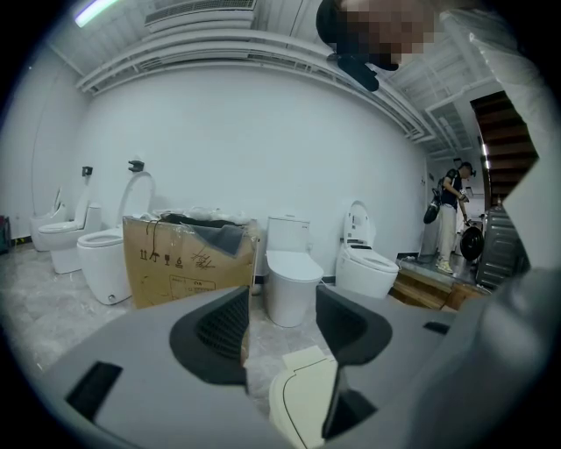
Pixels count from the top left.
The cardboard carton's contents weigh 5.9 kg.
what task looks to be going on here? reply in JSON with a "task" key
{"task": "moving the gripper around a room of toilets, possibly to work on the pale lid or seat below it"}
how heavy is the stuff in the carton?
5.9 kg
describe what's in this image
A fisheye gripper view of a white-walled room with several white toilets along the wall, a large cardboard carton among them, and a person standing off to the right.
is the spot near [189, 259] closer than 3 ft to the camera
Yep
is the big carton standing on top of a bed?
No, it's on the floor.
